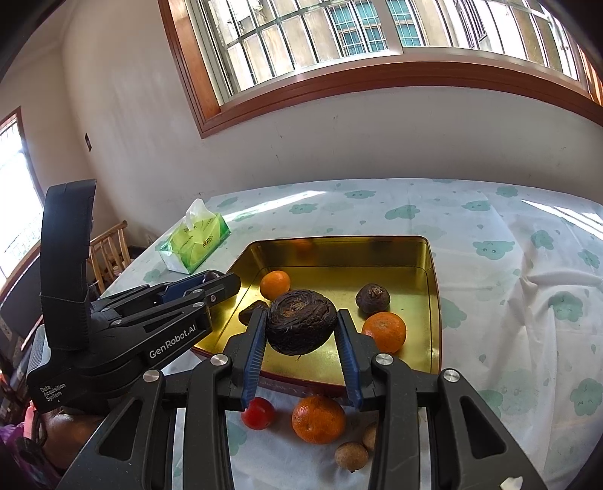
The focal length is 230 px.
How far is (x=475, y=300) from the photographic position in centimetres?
19.9

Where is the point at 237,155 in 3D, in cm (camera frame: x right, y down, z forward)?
(-23.6, -37.9, 78.7)

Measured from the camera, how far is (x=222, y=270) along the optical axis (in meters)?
0.38

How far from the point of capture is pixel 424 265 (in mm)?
246

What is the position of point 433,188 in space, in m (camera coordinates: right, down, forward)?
(0.277, -0.141, 0.411)

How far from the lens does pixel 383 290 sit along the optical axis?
232 millimetres

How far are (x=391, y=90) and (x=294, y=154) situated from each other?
36.2cm

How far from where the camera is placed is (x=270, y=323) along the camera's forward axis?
4.35 inches

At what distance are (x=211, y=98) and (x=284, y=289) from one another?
0.88 m

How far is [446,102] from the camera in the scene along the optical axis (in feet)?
1.27

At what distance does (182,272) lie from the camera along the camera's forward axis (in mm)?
406

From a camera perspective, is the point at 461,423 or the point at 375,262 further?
the point at 375,262

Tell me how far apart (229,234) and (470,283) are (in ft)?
1.46

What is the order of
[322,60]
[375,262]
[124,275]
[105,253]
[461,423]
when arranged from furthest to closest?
1. [105,253]
2. [322,60]
3. [124,275]
4. [375,262]
5. [461,423]

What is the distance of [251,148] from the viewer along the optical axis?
2.444 feet

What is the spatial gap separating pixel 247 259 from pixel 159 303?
16.2cm

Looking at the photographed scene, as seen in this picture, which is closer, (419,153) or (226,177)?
(419,153)

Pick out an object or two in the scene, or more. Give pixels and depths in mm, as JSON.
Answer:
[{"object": "orange", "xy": [319, 418], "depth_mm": 135}, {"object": "tomato", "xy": [257, 412], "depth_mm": 156}, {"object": "wrinkled dark fruit", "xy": [300, 322], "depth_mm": 105}]
